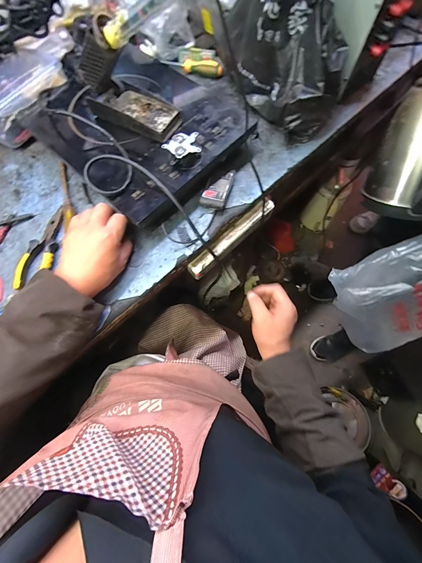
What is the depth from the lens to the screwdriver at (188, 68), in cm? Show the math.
Edge pixels: (161, 61), (223, 71)
Actual size parallel to the image plane: about 15.3 cm
Size in the image = sqrt((223 - 161)^2 + (71 - 61)^2) = 63 px
Focal length: about 250 px
Distance from the camera = focal length * actual size / size in the image = 250 * 15.3 / 63 = 60.7 cm
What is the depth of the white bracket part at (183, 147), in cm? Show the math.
Edge pixels: (161, 146), (198, 134)
Actual size parallel to the image plane: about 6.5 cm
Size in the image = sqrt((198 - 161)^2 + (146 - 134)^2) = 39 px
Distance from the camera = focal length * actual size / size in the image = 250 * 6.5 / 39 = 41.7 cm
